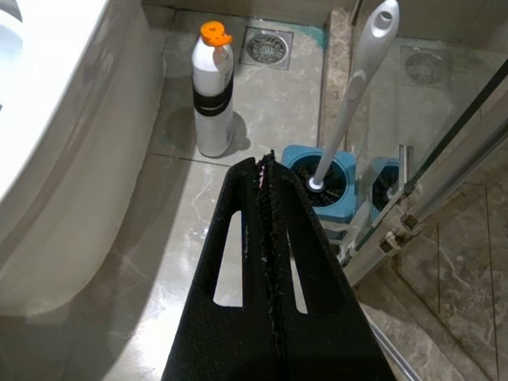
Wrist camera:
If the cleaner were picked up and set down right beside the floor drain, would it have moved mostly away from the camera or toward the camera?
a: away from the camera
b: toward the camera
a
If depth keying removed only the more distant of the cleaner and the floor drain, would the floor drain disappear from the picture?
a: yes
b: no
a
